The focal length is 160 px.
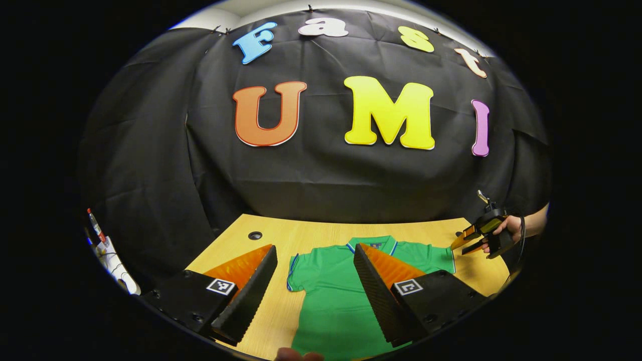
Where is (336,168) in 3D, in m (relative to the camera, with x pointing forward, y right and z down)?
(0.547, 0.059, -0.058)

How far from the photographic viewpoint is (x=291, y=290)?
287 mm

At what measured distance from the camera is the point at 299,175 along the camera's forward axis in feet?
1.869

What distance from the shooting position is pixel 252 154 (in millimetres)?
554

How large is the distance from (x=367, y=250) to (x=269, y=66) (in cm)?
73.0

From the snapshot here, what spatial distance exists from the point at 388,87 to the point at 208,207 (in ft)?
3.091

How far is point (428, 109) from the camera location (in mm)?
431

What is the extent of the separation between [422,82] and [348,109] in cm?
34.8

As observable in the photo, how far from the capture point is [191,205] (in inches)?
21.26

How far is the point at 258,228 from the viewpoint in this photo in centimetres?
56.0

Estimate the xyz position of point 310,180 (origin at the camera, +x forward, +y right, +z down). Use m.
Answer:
(0.572, -0.034, -0.011)

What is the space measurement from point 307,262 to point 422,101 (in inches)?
28.31

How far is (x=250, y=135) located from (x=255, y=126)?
44 millimetres

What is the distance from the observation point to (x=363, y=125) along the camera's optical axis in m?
0.488

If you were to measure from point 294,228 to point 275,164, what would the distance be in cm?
27.7

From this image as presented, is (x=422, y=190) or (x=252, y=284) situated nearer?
(x=252, y=284)

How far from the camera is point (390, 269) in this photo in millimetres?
92

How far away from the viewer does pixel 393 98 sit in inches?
17.37

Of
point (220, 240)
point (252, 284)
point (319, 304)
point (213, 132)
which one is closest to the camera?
point (252, 284)

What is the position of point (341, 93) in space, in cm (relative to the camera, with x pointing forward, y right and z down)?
(46.3, 7.4, -34.6)

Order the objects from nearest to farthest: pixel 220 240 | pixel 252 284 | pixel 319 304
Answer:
pixel 252 284 → pixel 319 304 → pixel 220 240

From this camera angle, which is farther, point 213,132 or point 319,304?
point 213,132
